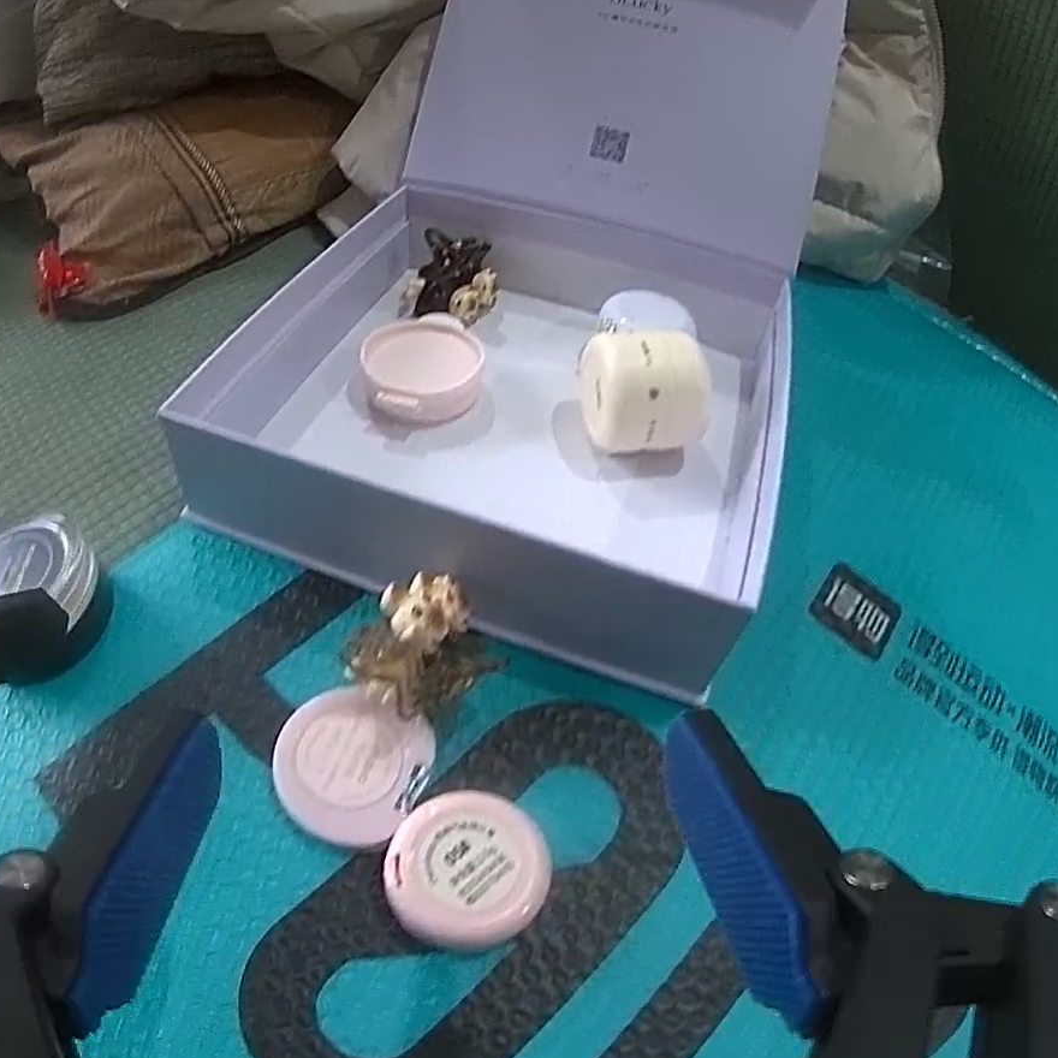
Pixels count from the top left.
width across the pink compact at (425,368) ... 5.8 centimetres
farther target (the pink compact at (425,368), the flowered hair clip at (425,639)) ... the pink compact
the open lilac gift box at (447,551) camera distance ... 24.5 centimetres
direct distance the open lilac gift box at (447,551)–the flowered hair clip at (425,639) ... 3.6 centimetres
